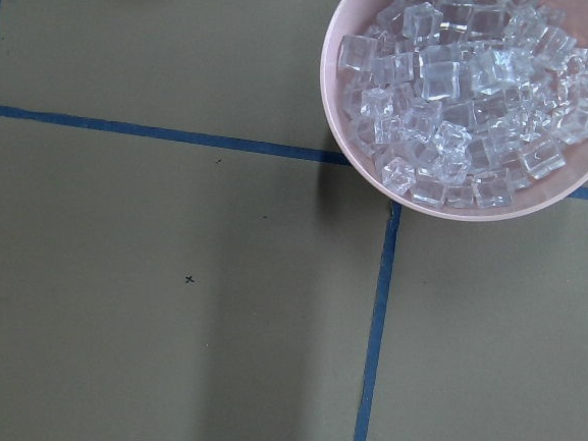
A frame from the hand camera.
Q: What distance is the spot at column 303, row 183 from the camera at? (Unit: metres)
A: 0.415m
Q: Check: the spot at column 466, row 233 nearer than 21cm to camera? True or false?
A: false
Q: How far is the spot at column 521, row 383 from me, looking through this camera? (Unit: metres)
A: 0.382m
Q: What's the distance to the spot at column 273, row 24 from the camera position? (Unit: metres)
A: 0.430m
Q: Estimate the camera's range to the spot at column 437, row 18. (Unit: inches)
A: 13.7in
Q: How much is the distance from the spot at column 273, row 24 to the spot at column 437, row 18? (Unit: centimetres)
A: 15.2cm
